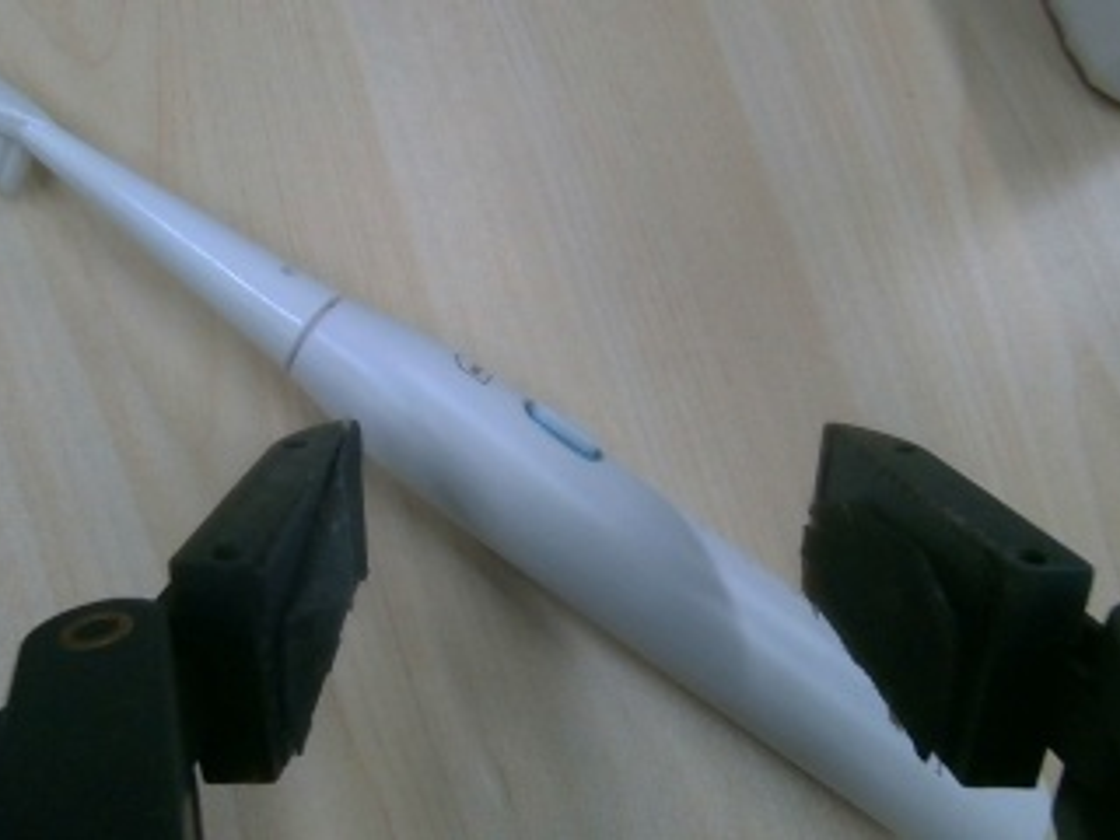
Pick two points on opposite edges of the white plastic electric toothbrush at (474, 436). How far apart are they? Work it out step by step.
True size ≈ 2.3 cm
Endpoints: (429, 499), (509, 388)
Apparent size = √((509 − 429)² + (499 − 388)²) = 137 px
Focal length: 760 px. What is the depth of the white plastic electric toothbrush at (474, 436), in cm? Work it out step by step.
Distance = focal length × true size ÷ apparent size = 760 × 2.3 ÷ 137 = 12.8 cm
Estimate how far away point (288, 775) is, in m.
0.132
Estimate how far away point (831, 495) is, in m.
0.094
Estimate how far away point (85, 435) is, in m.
0.134
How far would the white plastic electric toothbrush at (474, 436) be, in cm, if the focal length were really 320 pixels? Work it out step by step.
Distance = focal length × true size ÷ apparent size = 320 × 2.3 ÷ 137 = 5.4 cm
